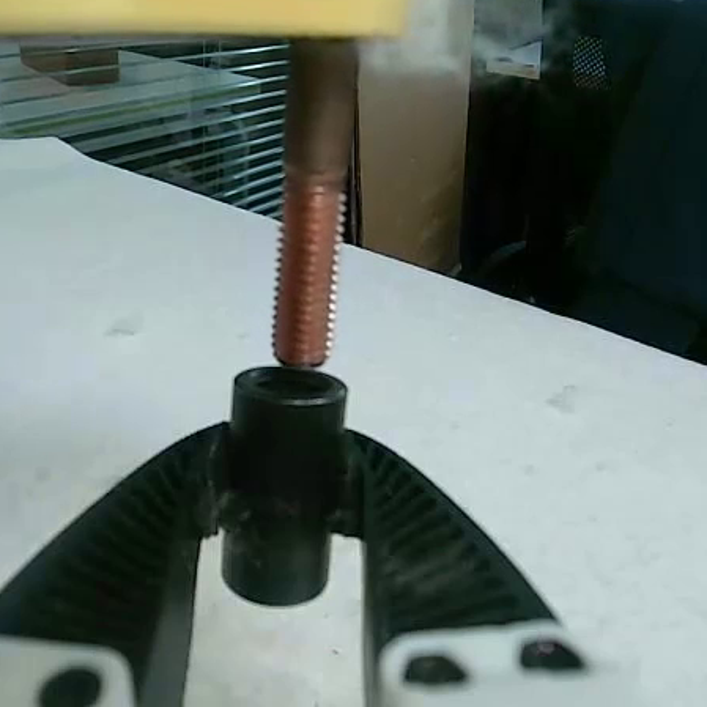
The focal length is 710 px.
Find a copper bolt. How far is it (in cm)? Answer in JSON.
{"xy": [323, 65], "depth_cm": 11.5}
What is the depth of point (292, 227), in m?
0.124
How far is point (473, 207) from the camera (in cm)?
169.9
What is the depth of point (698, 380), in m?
0.406
